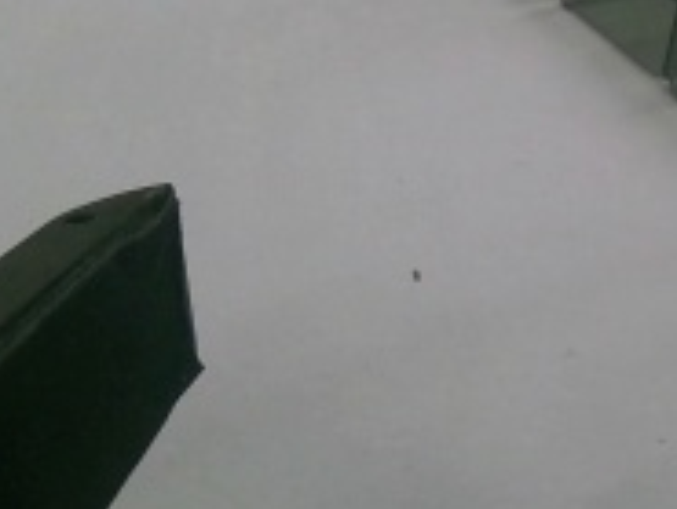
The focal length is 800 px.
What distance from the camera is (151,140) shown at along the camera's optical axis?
23.8 cm

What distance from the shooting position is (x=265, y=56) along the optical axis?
267mm

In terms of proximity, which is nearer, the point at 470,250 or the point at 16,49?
the point at 470,250

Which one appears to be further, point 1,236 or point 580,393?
point 1,236

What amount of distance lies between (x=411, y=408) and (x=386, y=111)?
105mm

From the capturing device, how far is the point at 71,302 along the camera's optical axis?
7.6 centimetres

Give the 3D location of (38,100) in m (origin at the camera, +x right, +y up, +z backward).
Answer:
(-0.087, 0.046, -0.255)

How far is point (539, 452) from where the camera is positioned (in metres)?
0.160

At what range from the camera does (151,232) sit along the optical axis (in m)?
0.088

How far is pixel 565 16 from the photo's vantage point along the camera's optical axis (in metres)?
0.276

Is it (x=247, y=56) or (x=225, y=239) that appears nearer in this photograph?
(x=225, y=239)

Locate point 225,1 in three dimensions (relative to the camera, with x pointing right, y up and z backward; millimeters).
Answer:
(-40, 91, -293)

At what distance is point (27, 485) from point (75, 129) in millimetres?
186

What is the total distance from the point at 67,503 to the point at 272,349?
10.7cm

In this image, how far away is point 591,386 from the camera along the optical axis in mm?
169

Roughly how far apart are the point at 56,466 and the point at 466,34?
22.7 cm

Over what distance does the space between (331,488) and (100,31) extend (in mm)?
187

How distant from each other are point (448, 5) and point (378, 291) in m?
0.139

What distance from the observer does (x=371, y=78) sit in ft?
0.838

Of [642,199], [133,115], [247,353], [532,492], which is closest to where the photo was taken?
[532,492]

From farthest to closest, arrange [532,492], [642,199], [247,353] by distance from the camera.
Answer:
[642,199] > [247,353] > [532,492]

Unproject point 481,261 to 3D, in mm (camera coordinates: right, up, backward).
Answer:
(36, -2, -197)

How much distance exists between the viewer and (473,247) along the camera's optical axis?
7.91 inches
